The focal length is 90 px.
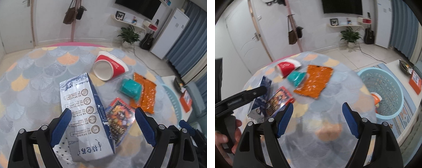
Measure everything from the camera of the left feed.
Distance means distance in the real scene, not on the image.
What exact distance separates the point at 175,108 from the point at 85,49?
0.590 metres

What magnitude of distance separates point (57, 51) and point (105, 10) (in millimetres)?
1562

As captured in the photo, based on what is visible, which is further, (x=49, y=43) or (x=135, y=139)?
(x=49, y=43)

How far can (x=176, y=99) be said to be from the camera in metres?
0.415

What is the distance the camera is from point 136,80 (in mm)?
235

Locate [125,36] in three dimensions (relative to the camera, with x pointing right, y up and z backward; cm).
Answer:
(46.2, 99.8, -165.7)

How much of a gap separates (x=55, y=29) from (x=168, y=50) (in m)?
2.768

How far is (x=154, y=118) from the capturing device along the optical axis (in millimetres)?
194

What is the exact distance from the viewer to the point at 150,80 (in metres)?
0.270

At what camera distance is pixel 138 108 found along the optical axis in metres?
0.100

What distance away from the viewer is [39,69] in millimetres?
180

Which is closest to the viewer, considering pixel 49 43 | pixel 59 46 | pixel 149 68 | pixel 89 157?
pixel 89 157

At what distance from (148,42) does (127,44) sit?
34.68 inches

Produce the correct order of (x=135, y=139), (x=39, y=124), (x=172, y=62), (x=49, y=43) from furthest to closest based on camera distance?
(x=172, y=62)
(x=49, y=43)
(x=135, y=139)
(x=39, y=124)

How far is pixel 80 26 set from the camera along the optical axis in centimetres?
132.1

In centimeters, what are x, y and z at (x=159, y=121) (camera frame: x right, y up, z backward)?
(15.1, -10.1, -19.3)

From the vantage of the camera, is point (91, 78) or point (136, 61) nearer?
point (91, 78)

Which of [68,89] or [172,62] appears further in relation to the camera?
[172,62]

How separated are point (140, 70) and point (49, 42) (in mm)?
1695

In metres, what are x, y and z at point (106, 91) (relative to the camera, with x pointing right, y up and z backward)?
(0.006, -0.016, -0.201)

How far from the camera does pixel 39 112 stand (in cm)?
13.3

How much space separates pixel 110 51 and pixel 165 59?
115.25 inches

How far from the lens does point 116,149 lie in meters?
0.135
